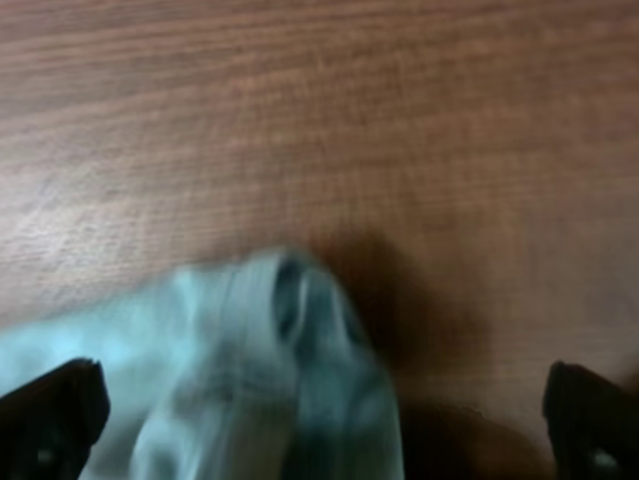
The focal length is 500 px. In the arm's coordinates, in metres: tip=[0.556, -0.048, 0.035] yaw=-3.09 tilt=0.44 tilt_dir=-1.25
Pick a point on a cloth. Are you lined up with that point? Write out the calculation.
Cloth: pixel (297, 374)
Where the gripper would land: (341, 340)
Gap right in the picture: about -0.011 m
Gap up in the picture: about -0.009 m
Picture right, in the arm's axes = (cos(yaw), sin(yaw)) = (cos(-3.09), sin(-3.09)) = (-0.999, -0.052)
Picture up, in the arm's axes = (-sin(yaw), cos(yaw)) = (0.052, -0.999)
Move = gap right * picture right + gap up * picture up = -0.011 * (-0.999, -0.052) + (-0.009) * (0.052, -0.999) = (0.011, 0.010) m
Goal = tip + move = (0.556, -0.048) + (0.011, 0.010) = (0.567, -0.038) m
Length of the move = sqrt(0.011^2 + 0.010^2) = 0.015 m
Lined up (within 0.02 m)? 0.015 < 0.02, so yes
